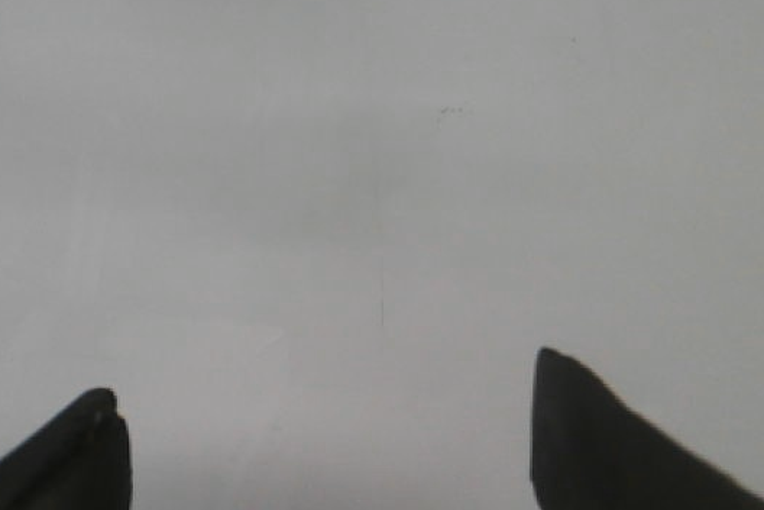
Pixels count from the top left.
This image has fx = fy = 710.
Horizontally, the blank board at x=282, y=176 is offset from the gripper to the left.
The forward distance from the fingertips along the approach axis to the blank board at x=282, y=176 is 20.2 centimeters.
